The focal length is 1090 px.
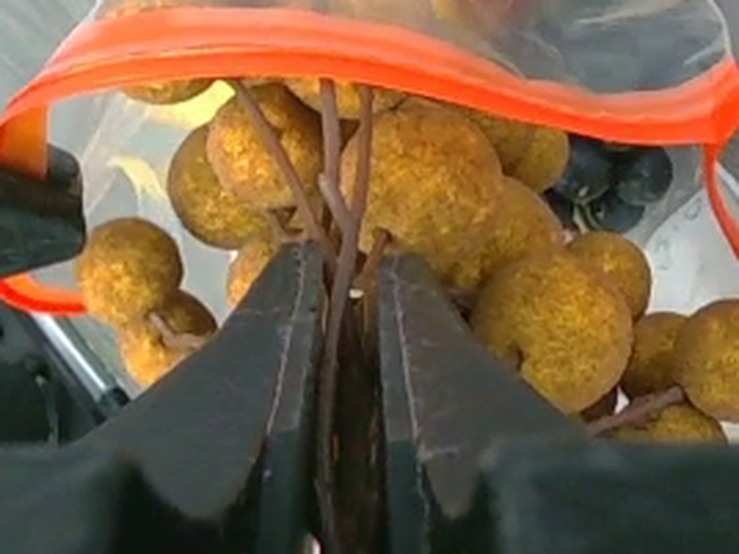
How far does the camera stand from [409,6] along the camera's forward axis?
164 millimetres

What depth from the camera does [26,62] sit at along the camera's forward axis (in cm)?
59.5

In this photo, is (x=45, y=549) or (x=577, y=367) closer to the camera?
(x=45, y=549)

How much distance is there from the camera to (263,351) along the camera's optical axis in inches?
4.15

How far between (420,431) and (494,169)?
91 mm

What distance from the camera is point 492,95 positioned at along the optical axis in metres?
0.161

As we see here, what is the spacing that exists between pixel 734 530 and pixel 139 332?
16.2 centimetres

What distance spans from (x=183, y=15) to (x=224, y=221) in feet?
0.112

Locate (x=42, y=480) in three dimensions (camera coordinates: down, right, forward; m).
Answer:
(0.006, -0.010, 0.036)

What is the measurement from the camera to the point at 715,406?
18.7cm

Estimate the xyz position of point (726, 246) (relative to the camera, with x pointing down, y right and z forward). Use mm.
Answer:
(-10, 110, 335)

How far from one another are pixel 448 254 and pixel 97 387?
0.425 m

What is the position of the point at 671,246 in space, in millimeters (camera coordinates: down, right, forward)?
(-10, 95, 343)

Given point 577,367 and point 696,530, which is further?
point 577,367

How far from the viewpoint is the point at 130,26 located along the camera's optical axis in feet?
0.525

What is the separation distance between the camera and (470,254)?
0.172m

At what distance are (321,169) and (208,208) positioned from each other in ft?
0.069

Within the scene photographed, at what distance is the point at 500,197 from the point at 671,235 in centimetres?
18.4

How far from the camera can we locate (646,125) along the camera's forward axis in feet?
0.615

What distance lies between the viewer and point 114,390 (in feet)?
1.822
